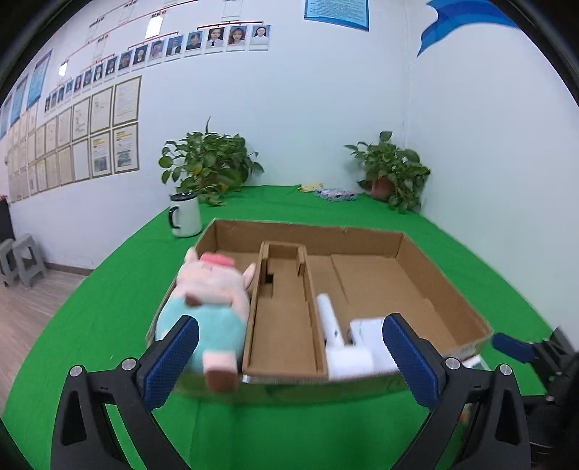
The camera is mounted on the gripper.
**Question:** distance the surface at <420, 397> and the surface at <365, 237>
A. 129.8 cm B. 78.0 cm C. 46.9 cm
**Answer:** C. 46.9 cm

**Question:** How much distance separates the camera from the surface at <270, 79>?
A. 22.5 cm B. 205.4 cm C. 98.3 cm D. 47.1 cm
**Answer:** C. 98.3 cm

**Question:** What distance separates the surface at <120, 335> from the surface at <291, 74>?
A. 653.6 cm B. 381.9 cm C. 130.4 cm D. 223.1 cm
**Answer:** C. 130.4 cm

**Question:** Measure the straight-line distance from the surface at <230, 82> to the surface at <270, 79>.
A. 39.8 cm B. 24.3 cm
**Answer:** B. 24.3 cm

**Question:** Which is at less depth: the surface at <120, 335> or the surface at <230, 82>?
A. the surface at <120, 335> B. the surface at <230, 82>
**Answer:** A. the surface at <120, 335>

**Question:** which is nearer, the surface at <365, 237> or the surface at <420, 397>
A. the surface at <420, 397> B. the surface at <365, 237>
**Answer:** A. the surface at <420, 397>

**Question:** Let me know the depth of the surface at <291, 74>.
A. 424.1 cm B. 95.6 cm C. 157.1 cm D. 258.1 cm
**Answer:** B. 95.6 cm

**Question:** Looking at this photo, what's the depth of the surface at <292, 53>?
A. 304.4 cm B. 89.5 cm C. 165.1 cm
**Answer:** B. 89.5 cm

